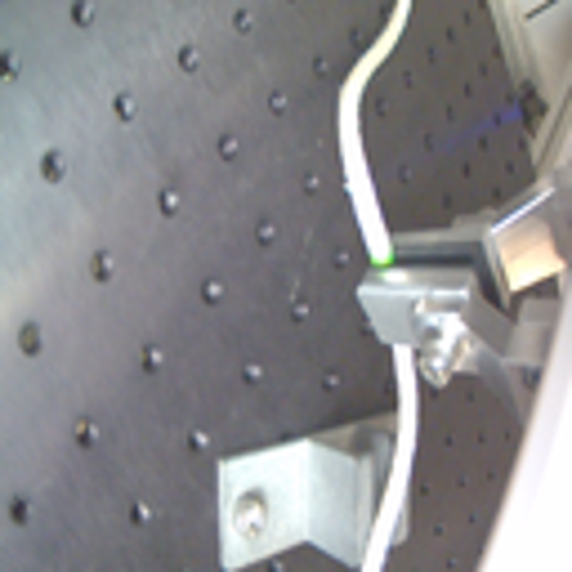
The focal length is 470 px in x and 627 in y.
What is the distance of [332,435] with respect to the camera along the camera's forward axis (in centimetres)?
16.8

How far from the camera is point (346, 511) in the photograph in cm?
14.8

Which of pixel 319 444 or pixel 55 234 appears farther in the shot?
pixel 319 444

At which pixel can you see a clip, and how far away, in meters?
[301,507], 0.163 meters

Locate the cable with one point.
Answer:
[355, 158]

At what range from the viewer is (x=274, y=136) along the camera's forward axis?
0.518 ft

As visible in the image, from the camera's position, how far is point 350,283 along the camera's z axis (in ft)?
0.587

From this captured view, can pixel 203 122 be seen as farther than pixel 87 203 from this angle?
Yes

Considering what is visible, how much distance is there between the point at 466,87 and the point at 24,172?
21.9cm

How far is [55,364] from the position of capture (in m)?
0.115

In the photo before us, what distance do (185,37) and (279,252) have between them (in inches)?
2.43

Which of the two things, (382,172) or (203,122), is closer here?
(203,122)

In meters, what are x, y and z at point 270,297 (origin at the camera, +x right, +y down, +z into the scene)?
(-0.004, 0.003, 0.157)

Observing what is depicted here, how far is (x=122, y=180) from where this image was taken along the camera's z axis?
126mm

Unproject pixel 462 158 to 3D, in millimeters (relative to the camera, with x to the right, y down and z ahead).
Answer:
(94, -49, 228)

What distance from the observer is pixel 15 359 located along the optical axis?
0.108 meters

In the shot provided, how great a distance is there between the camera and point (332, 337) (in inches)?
6.82

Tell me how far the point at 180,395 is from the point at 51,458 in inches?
1.61

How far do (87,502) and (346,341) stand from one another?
4.04 inches
